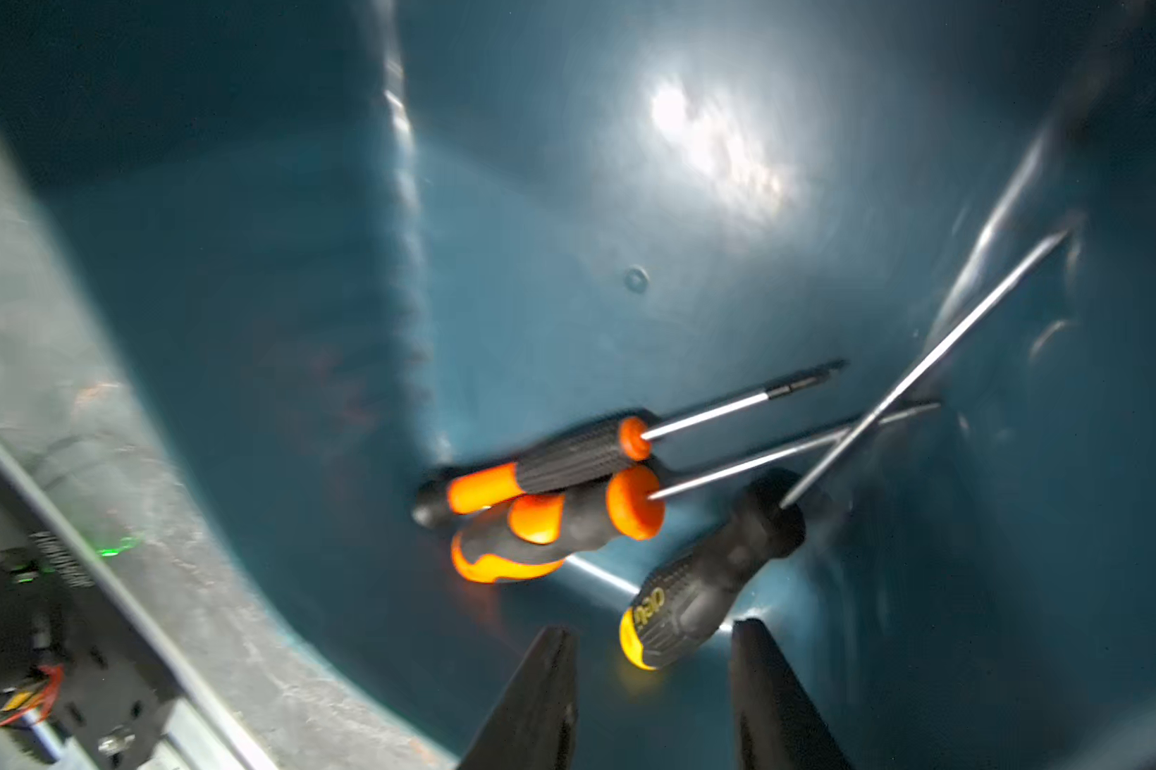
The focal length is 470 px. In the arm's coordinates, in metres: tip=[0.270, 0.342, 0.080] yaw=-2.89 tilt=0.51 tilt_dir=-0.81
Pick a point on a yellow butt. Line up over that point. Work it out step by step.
Yellow butt: pixel (631, 641)
Where the gripper would land: (685, 589)
Error right in the image: about -0.018 m
Error up in the image: about -0.021 m
Image right, in the arm's axes = (cos(yaw), sin(yaw)) = (cos(-2.89), sin(-2.89)) = (-0.969, -0.249)
Image up, in the arm's axes = (-sin(yaw), cos(yaw)) = (0.249, -0.969)
Move = error right * image right + error up * image up = -0.018 * (-0.969, -0.249) + (-0.021) * (0.249, -0.969) = (0.012, 0.025) m
Goal = tip + move = (0.270, 0.342) + (0.012, 0.025) = (0.282, 0.367) m
Distance to move = sqrt(0.012^2 + 0.025^2) = 0.028 m
Already lined up (within 0.02 m)? 0.028 >= 0.02, so no
